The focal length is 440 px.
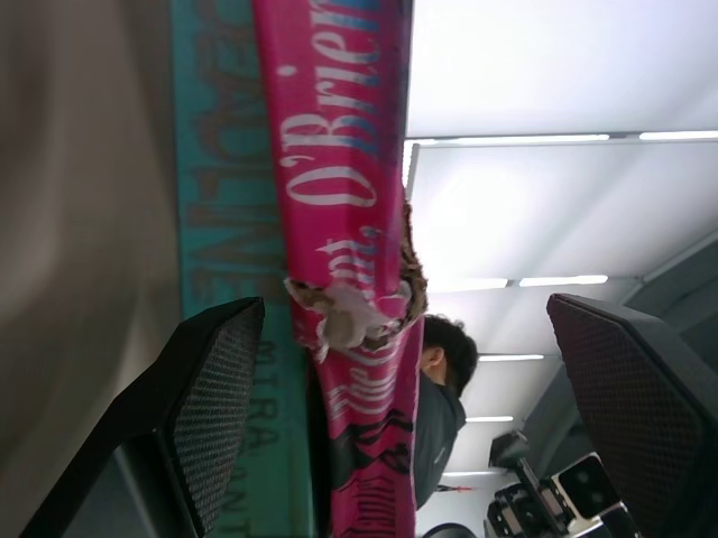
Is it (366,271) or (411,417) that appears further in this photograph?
(411,417)

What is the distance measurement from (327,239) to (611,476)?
67 millimetres

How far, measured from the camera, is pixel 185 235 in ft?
0.35

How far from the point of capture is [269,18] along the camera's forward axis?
0.238 ft

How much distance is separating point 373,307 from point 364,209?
0.77 inches

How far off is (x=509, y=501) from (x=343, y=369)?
0.36 m

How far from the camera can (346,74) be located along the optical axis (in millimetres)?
77

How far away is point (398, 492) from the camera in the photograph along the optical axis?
12.7 cm

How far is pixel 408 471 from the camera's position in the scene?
0.406ft

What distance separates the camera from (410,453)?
0.12 m

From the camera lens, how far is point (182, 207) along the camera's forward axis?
0.11m

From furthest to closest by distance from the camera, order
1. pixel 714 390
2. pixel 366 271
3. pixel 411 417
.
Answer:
pixel 411 417 > pixel 366 271 > pixel 714 390

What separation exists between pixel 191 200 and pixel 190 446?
61 millimetres

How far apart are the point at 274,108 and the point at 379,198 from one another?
25mm

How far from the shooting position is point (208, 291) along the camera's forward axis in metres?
0.11

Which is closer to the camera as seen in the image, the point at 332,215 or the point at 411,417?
the point at 332,215

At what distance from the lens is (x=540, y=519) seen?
36.0cm

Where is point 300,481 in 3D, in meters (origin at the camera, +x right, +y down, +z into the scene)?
(-0.016, 0.056, 0.116)

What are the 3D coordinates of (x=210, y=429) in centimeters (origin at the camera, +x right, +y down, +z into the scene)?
(-2.4, 2.6, 7.3)

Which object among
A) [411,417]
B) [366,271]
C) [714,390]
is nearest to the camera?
[714,390]

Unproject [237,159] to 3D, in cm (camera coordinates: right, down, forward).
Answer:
(-2.9, -2.7, 10.5)
